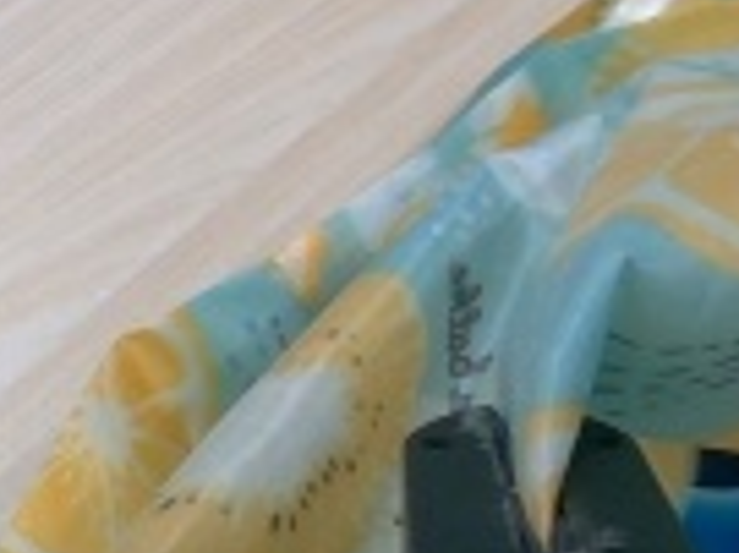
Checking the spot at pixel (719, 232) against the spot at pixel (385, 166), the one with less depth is the spot at pixel (719, 232).
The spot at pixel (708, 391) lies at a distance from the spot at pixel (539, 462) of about 3.2cm.
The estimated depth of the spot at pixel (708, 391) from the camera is 12.6cm.
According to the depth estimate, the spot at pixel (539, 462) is 10.3cm from the camera.
